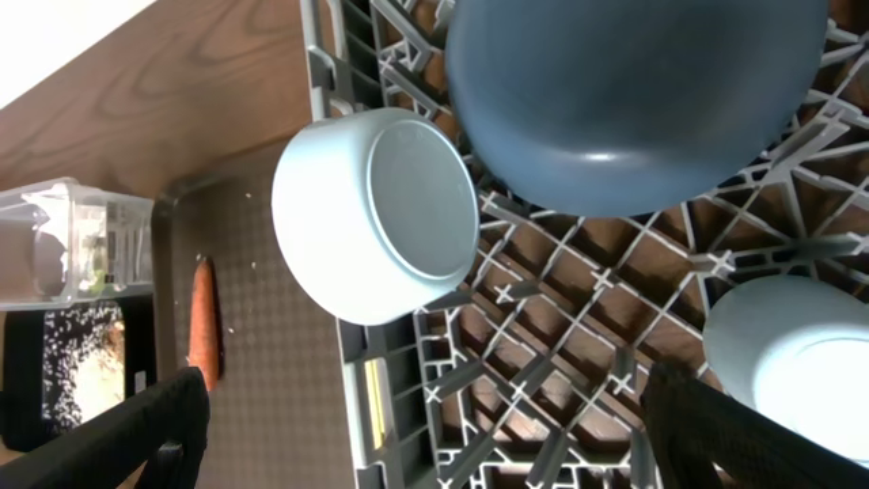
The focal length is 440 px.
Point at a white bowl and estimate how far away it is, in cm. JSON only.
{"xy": [375, 216], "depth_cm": 18.6}
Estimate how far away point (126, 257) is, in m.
0.48
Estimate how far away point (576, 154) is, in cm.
22.3
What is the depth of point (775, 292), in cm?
20.5
